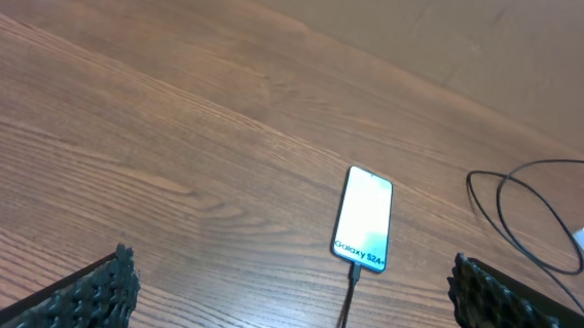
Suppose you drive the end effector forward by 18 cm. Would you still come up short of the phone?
yes

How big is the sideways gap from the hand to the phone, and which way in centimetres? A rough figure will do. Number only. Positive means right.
+9

